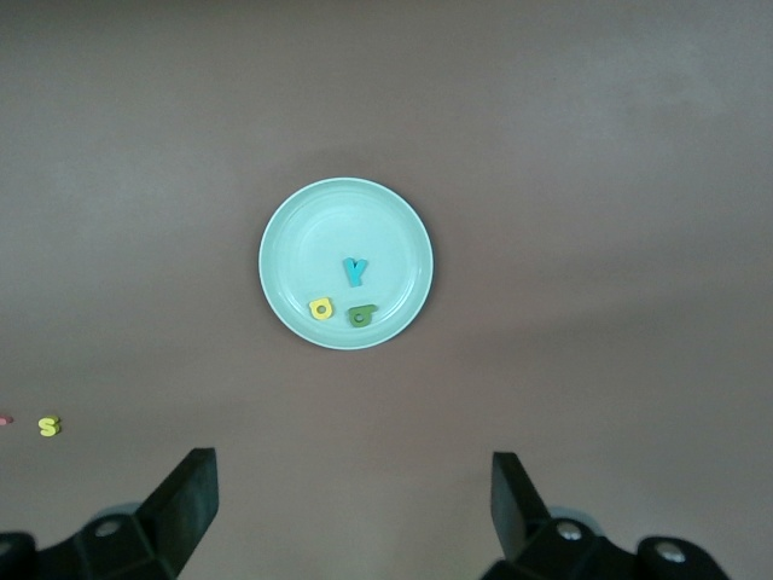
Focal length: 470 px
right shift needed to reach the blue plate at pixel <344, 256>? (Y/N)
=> N
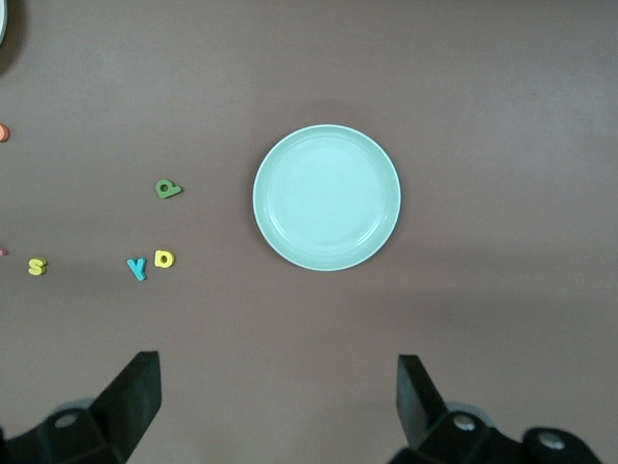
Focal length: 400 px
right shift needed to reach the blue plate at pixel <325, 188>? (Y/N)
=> Y
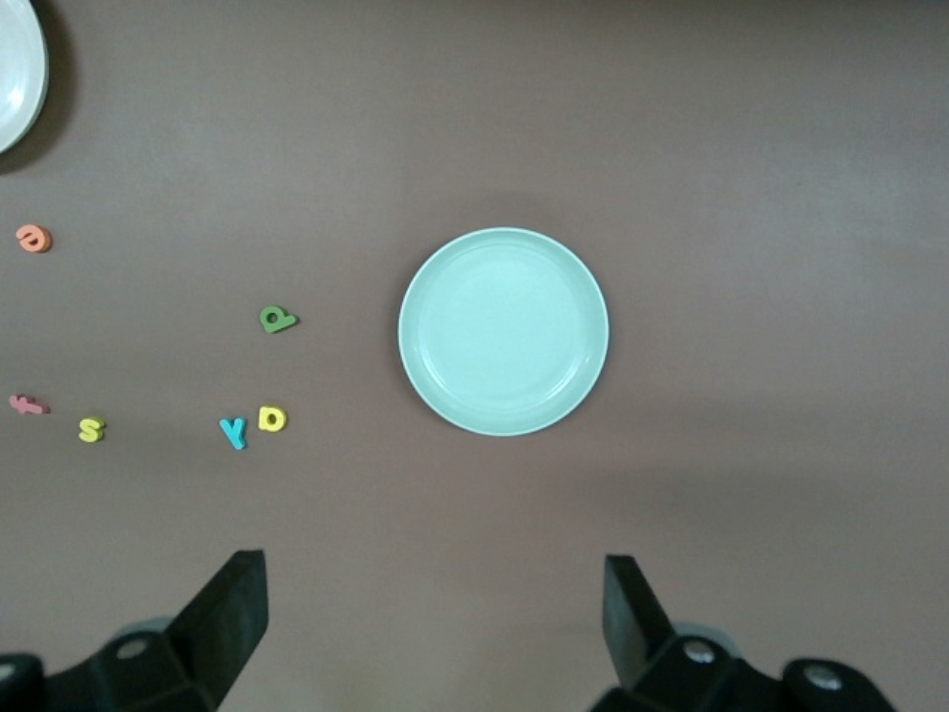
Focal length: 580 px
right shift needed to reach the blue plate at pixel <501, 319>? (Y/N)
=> Y
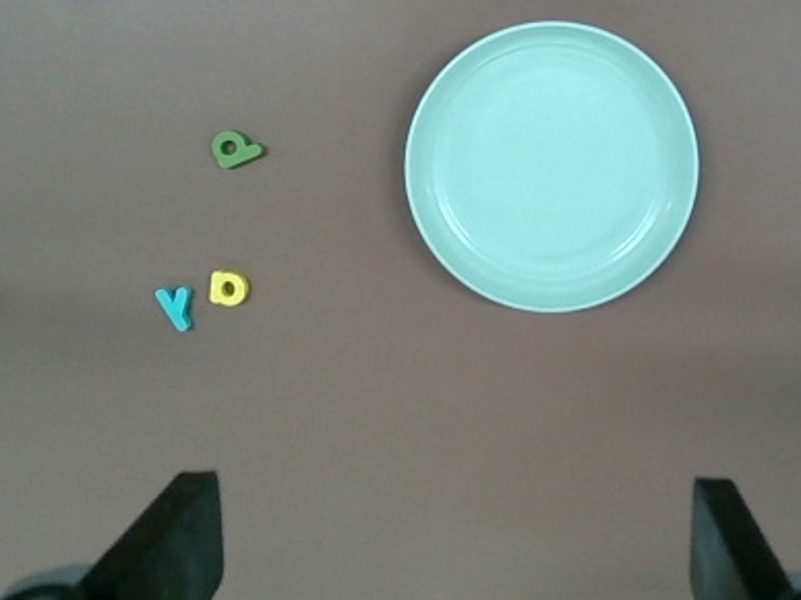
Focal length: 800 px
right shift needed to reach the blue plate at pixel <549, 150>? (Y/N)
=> Y
